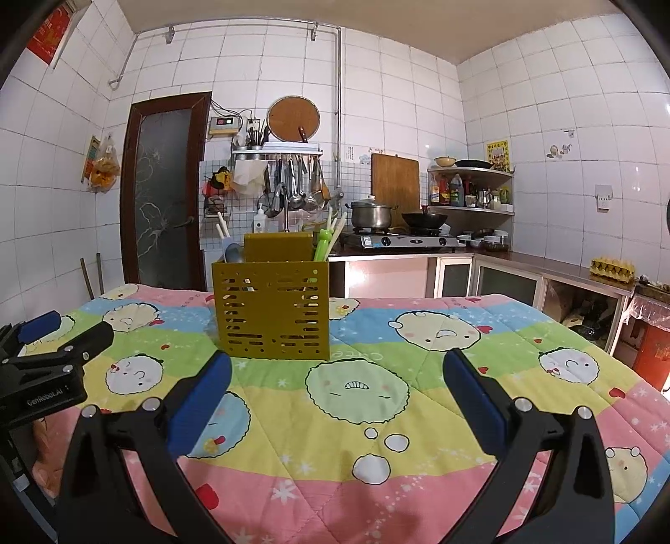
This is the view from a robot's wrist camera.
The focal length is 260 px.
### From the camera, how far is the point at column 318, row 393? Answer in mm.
254 mm.

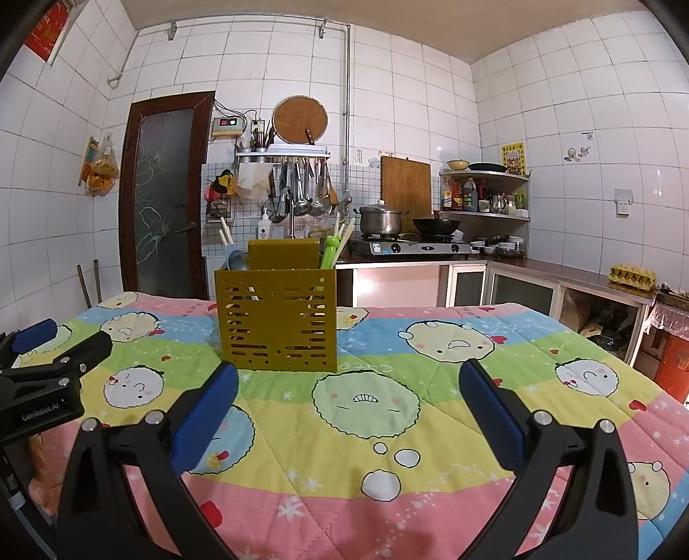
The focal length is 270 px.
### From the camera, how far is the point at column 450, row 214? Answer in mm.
1963 mm.

